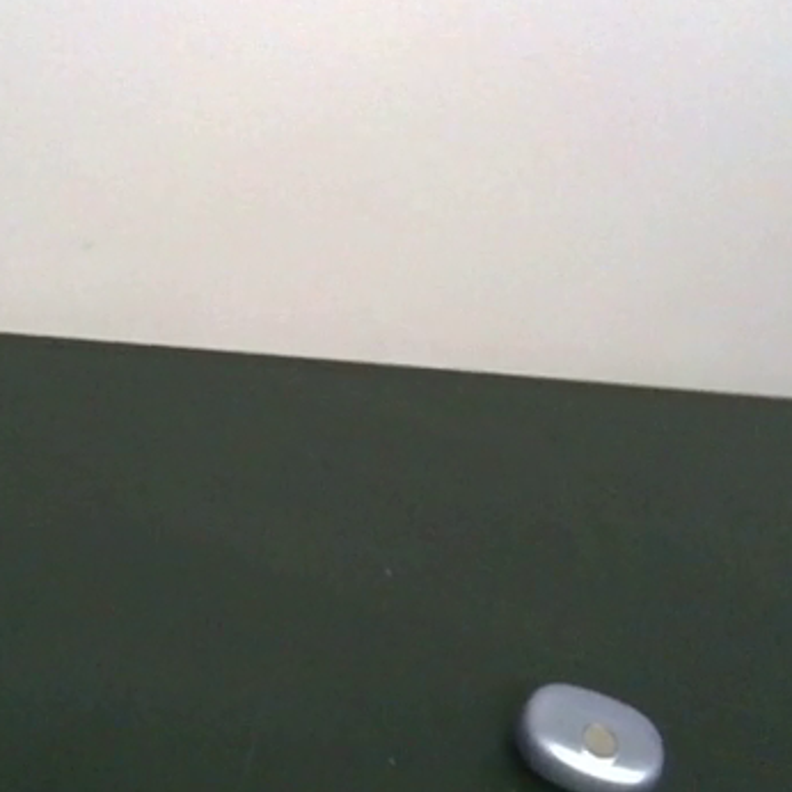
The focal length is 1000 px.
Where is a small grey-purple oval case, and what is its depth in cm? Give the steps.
Location: (589, 740)
Edges: (523, 717), (661, 772)
Apparent size = √((661 - 523)² + (772 - 717)²) = 149 px
True size ≈ 6.1 cm
Distance = focal length · true size / apparent size = 1000 · 6.1 / 149 = 40.9 cm
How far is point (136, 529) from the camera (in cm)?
50.8
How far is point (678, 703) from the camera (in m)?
0.48
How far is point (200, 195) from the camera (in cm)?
59.6
